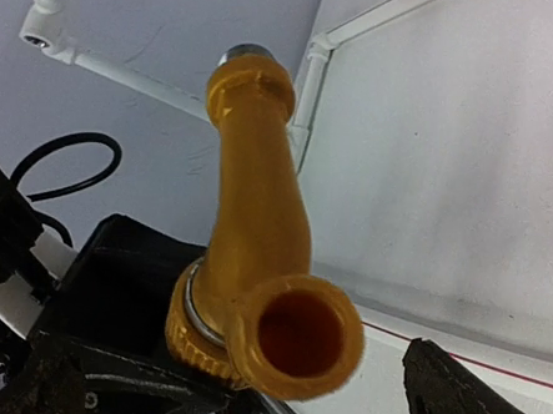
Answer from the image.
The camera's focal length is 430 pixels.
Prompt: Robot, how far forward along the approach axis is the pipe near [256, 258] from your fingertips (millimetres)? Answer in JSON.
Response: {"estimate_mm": 17}

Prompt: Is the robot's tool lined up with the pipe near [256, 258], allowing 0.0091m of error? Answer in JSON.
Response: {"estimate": false}

